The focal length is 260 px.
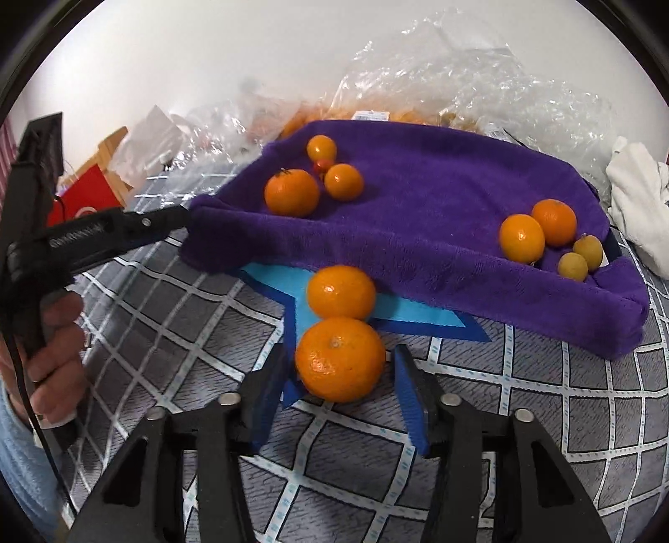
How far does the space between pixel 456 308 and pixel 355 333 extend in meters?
0.063

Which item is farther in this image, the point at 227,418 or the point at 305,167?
the point at 305,167

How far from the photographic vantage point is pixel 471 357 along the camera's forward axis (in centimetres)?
11.6

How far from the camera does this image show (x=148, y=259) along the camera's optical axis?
198 millimetres

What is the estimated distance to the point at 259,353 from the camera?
13.2 cm

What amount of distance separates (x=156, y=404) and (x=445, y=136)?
34.4cm

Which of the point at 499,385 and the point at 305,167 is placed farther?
the point at 305,167

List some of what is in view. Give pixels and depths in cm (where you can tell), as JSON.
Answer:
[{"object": "purple towel", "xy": [418, 188], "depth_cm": 20.8}, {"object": "stemmed mandarin", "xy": [291, 192], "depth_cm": 17.5}, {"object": "blue star", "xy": [418, 313], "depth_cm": 13.6}, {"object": "grid-patterned cover", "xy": [543, 417]}]

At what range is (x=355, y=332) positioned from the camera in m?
0.106

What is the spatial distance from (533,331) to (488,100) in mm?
318

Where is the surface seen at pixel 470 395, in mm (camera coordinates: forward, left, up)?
(103, -63, -53)

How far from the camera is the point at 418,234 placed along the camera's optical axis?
17.0cm

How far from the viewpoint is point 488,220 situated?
0.171 meters

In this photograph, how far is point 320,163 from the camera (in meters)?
0.218

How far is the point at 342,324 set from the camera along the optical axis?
4.29 inches

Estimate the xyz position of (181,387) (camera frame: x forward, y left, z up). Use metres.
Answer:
(0.119, 0.090, -0.059)

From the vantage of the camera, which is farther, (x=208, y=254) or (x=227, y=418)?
(x=208, y=254)

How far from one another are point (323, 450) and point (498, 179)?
0.889ft
